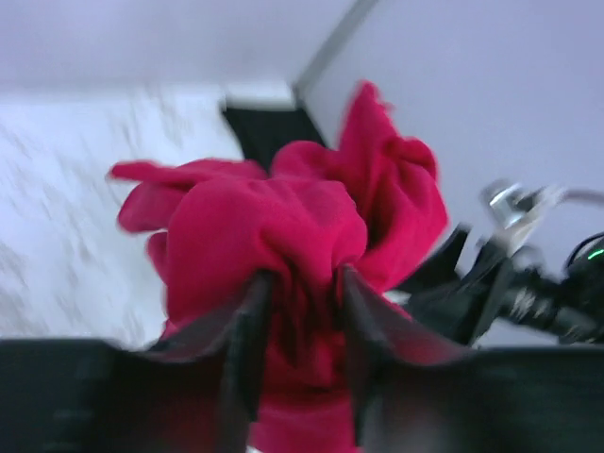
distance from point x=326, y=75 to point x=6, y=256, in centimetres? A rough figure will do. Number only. 77
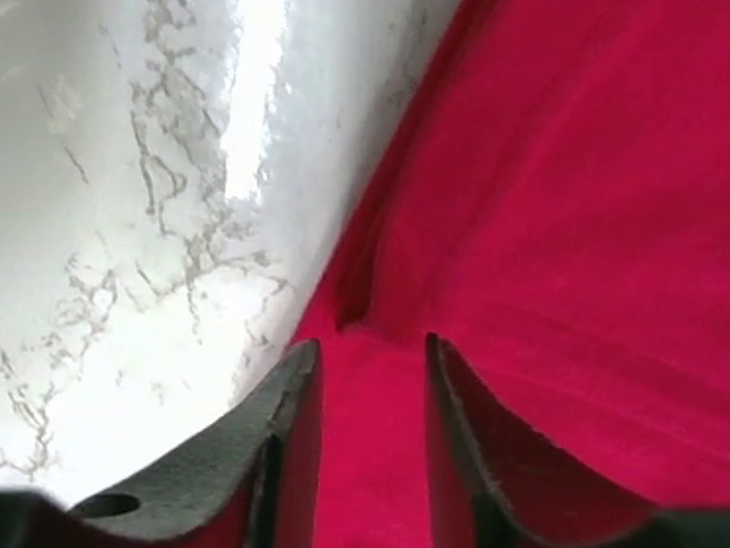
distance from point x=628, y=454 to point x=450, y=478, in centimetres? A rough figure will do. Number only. 9
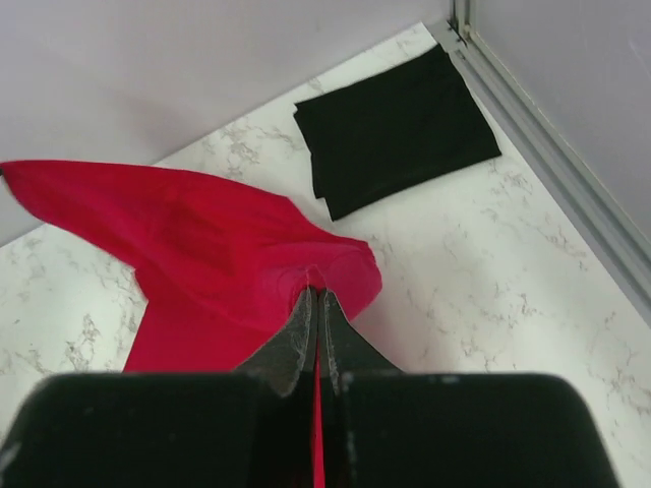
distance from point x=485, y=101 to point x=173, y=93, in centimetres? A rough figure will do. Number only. 46
